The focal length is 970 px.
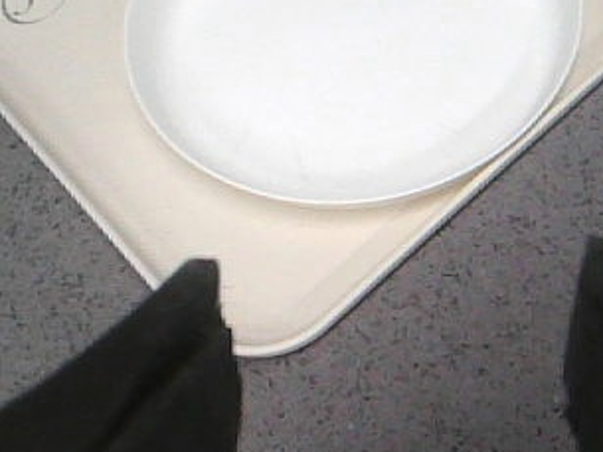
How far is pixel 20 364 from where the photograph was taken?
14.11 inches

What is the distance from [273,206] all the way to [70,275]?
7.7 centimetres

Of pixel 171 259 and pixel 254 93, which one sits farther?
pixel 254 93

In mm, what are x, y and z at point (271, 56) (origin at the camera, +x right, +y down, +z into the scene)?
(-13, -69, 396)

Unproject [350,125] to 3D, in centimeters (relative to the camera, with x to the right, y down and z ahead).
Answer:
(1.9, -3.9, 37.5)

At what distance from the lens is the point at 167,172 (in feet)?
1.253

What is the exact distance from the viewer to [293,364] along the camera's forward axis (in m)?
0.341

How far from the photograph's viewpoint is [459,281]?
1.124 feet

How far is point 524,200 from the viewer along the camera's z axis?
352 millimetres

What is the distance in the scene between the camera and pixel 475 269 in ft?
1.128

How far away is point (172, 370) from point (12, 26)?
1.190 ft

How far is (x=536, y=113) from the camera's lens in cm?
35.1

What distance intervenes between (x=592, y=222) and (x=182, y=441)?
273 mm

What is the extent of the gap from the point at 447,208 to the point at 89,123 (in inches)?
5.90

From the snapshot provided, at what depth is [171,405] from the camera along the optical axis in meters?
0.094

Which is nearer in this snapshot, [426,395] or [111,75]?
[426,395]

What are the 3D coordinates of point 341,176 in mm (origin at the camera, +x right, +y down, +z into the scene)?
(15, -18, 365)

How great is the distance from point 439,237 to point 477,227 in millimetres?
14

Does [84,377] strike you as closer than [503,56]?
Yes

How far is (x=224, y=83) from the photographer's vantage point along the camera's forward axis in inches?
15.46

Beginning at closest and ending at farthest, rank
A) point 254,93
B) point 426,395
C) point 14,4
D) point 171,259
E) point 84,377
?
point 84,377 → point 426,395 → point 171,259 → point 254,93 → point 14,4

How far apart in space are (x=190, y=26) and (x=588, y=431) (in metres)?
0.322

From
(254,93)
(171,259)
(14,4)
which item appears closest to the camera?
(171,259)
